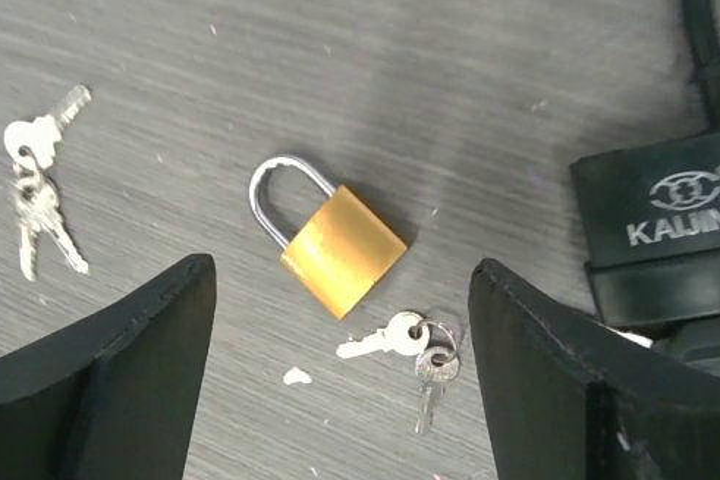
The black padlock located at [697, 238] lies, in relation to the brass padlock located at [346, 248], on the right side of it in the image.
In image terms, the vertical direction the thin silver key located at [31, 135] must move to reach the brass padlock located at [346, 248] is down.
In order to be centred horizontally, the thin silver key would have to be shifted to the right.
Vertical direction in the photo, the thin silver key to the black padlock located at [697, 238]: down.
